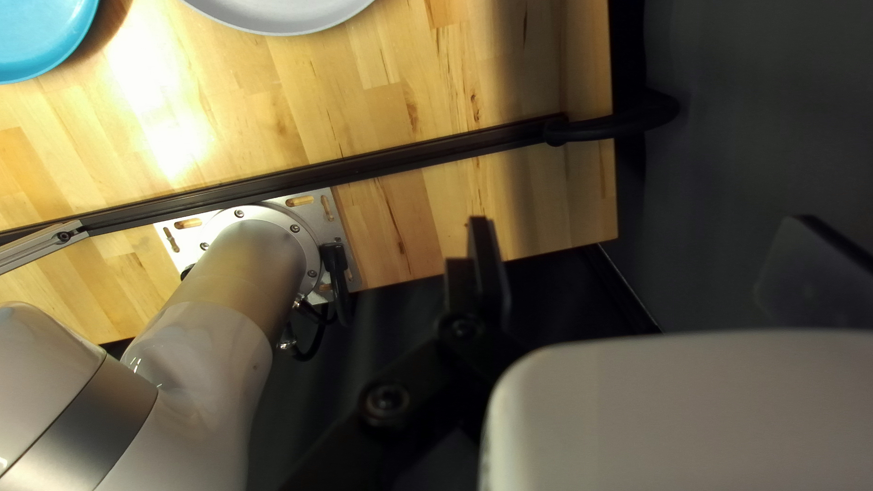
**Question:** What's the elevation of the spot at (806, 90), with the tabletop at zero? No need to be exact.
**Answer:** 0.14 m

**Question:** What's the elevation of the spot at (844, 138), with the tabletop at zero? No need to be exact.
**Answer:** 0.17 m

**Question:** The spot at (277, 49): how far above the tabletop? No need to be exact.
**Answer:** 0.00 m

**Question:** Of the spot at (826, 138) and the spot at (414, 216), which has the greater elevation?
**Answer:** the spot at (826, 138)

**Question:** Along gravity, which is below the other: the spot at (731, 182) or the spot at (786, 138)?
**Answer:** the spot at (731, 182)

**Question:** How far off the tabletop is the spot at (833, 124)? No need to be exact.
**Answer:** 0.16 m

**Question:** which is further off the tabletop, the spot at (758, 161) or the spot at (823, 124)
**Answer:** the spot at (823, 124)

